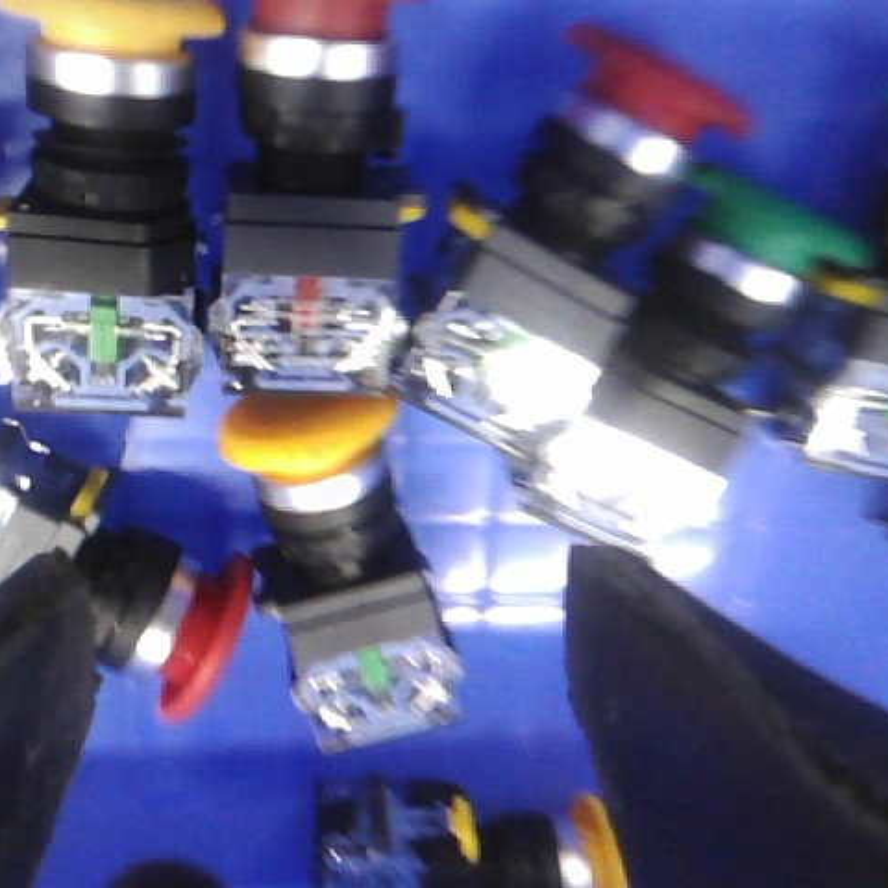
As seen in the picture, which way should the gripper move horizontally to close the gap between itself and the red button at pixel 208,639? left
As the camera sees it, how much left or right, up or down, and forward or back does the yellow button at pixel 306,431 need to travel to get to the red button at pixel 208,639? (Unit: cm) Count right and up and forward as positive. [-2.0, -4.2, +1.6]
